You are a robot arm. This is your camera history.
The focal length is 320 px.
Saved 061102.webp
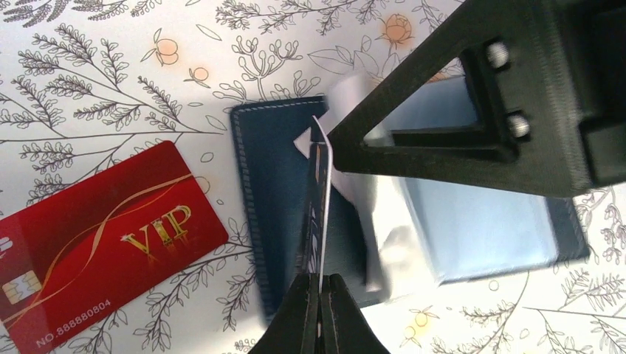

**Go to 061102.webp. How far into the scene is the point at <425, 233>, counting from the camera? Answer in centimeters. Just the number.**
14.6

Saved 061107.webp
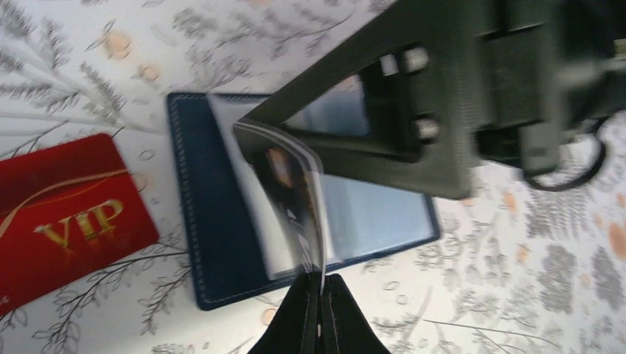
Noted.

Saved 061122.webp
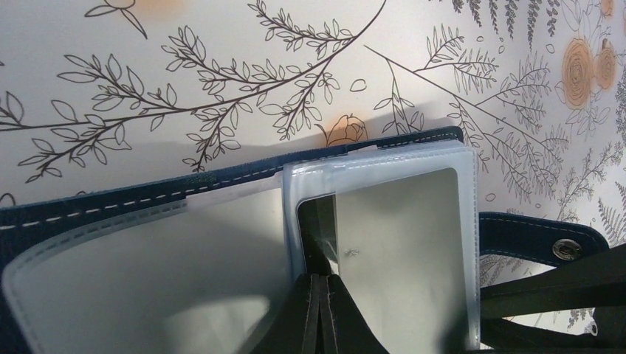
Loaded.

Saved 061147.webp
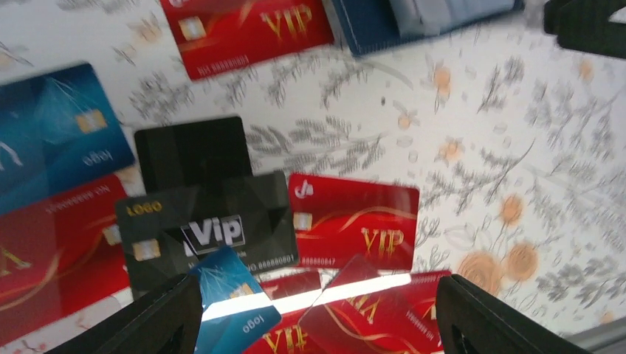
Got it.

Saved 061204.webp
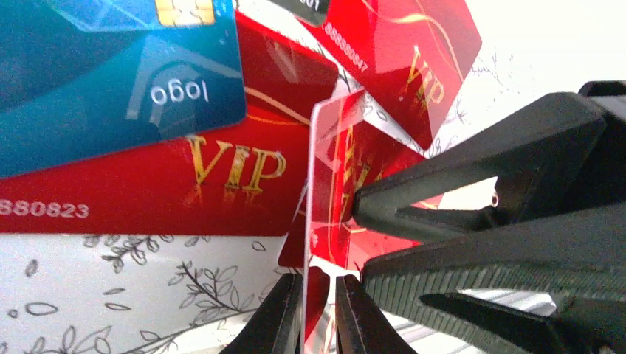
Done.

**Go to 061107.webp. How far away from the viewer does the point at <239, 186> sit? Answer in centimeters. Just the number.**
15.7

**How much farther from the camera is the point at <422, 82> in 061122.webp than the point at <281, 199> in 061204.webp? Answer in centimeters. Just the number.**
2.7

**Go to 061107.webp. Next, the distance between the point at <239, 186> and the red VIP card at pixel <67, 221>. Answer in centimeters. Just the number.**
7.1

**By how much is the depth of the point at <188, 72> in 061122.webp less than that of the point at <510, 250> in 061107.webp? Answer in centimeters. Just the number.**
17.8

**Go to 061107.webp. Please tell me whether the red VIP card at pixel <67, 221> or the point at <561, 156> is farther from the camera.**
red VIP card at pixel <67, 221>

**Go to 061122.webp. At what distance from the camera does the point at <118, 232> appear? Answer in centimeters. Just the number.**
7.3

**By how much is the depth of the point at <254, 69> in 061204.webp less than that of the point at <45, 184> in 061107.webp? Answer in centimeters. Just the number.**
5.0

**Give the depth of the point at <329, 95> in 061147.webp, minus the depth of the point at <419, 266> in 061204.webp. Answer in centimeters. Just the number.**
10.9

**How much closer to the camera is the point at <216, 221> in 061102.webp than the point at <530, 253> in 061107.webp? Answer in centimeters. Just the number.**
12.6

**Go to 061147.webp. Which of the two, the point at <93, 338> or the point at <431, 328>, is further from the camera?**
point at <431, 328>

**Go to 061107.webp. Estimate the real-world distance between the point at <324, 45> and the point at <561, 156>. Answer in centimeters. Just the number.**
15.7

